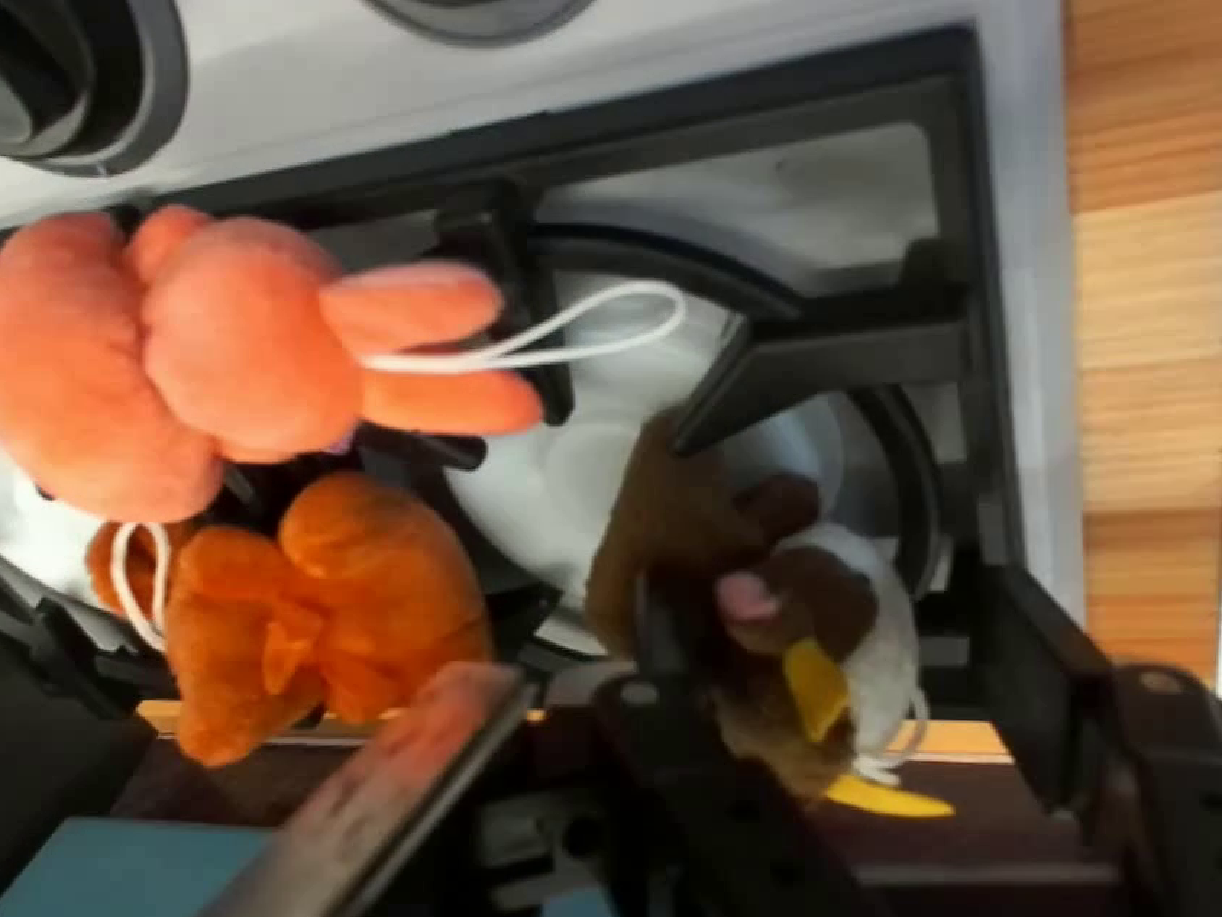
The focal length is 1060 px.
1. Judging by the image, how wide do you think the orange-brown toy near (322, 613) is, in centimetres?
5.6 centimetres
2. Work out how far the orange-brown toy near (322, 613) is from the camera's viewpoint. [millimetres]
188 millimetres
